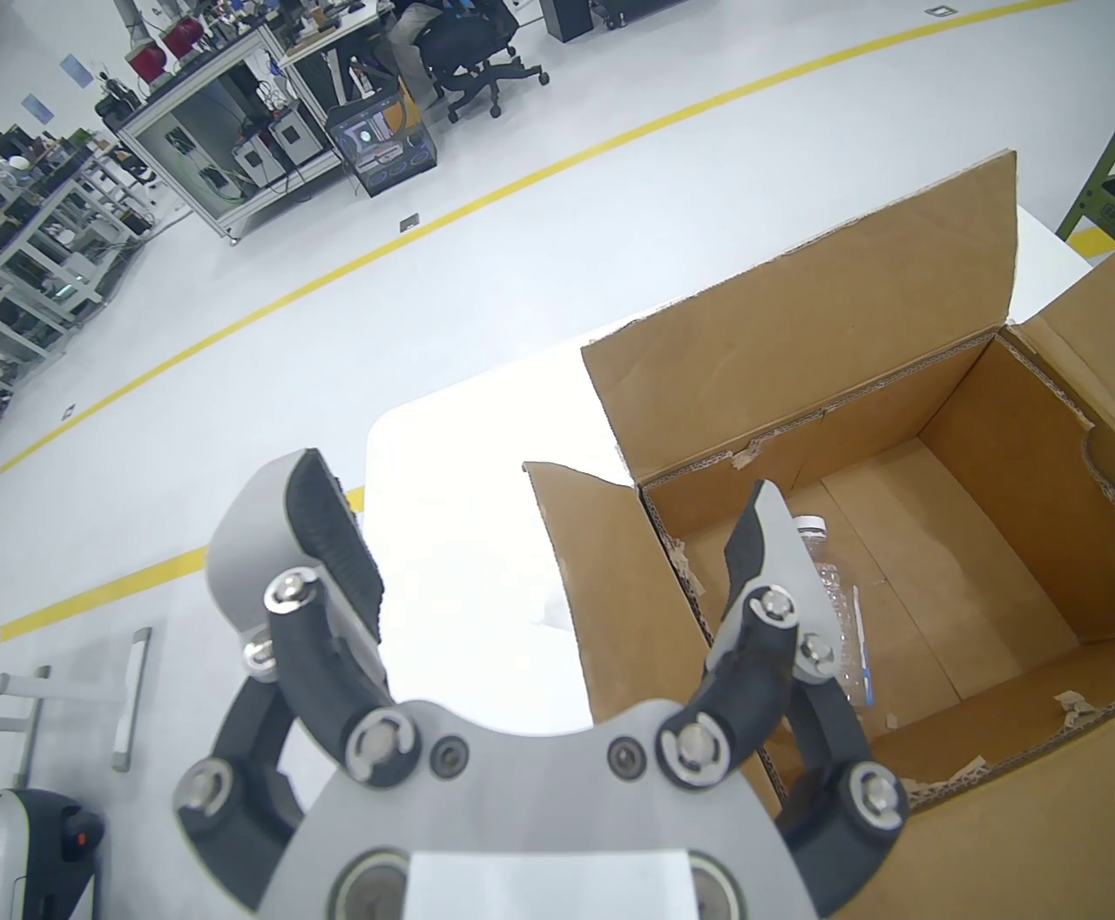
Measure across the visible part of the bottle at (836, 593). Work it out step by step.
True size ~ 15.9 cm
Opposite edges: (815, 515), (867, 705)
Apparent size = sqrt((867 - 815)**2 + (705 - 515)**2) = 197 px
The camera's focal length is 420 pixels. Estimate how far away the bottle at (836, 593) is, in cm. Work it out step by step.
Distance = focal length * true size / apparent size = 420 * 15.9 / 197 = 33.9 cm
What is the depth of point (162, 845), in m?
1.074
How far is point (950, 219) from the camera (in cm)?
24.1
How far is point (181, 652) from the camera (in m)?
1.369
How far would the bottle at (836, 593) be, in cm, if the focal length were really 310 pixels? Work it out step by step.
Distance = focal length * true size / apparent size = 310 * 15.9 / 197 = 25.0 cm
